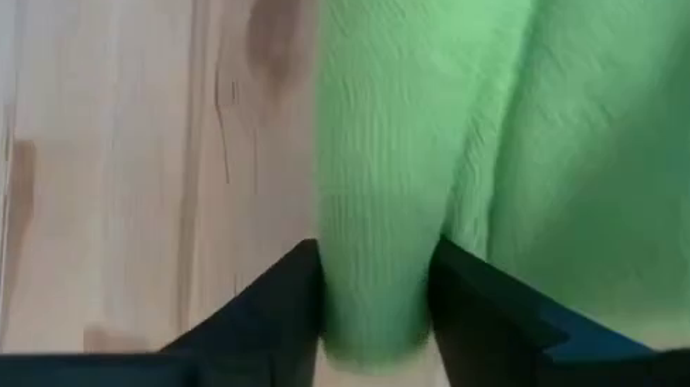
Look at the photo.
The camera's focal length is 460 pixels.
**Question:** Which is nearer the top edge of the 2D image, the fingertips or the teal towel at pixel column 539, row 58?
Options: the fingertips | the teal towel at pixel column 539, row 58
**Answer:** the teal towel at pixel column 539, row 58

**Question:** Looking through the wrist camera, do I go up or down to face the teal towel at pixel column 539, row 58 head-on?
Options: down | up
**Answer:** up

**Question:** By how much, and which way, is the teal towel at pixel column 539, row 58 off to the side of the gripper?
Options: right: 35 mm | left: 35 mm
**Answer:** right: 35 mm

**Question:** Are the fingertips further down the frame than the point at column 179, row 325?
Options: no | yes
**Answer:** no

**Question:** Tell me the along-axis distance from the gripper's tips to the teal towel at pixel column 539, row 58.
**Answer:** 6 mm

